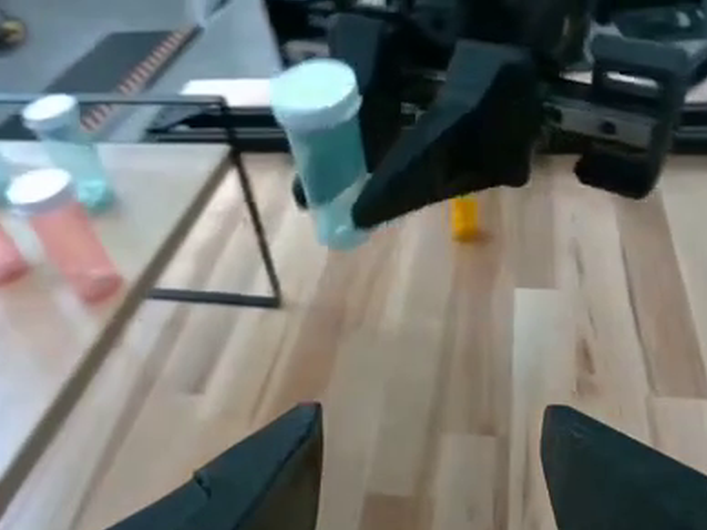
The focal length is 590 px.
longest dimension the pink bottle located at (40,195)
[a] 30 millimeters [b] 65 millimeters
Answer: b
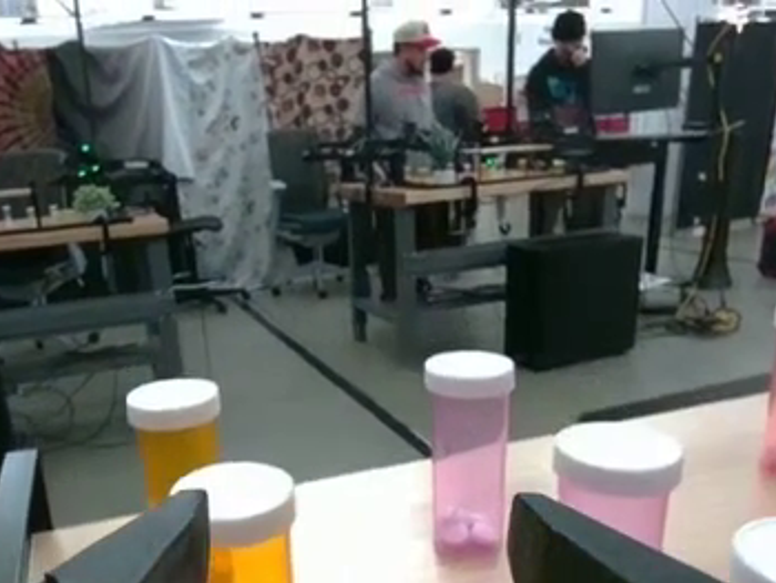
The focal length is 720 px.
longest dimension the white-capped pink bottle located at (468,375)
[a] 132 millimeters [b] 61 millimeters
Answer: b
